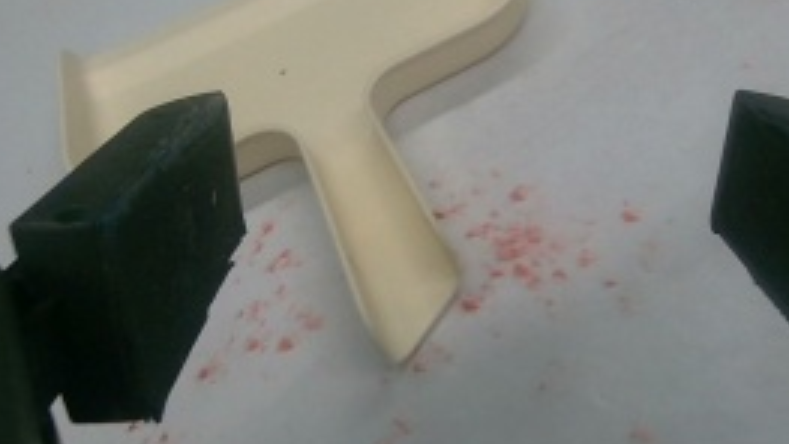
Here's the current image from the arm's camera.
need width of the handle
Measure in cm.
2.8 centimetres
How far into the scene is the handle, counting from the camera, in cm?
19.0 centimetres
